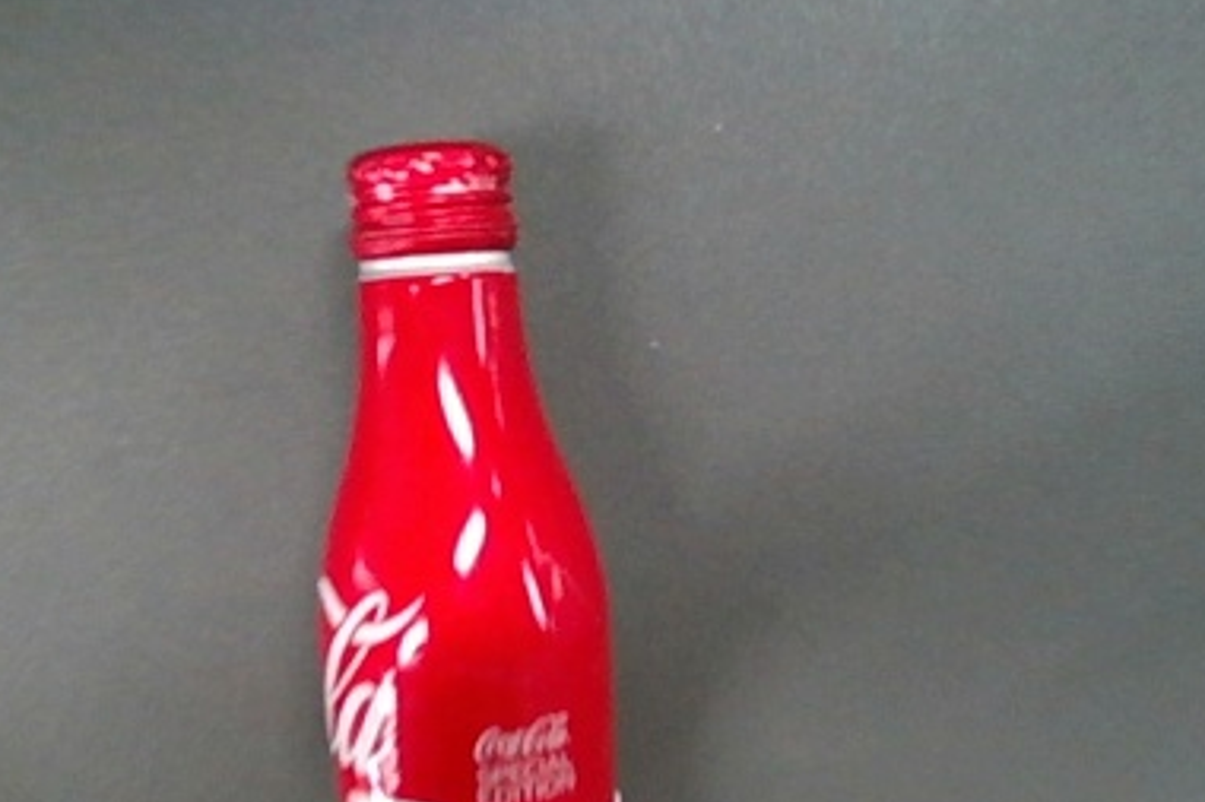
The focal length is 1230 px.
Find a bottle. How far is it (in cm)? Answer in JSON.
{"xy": [461, 588], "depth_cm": 19.8}
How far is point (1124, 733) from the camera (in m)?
0.252
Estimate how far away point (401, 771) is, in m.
0.204
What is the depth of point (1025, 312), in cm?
23.5
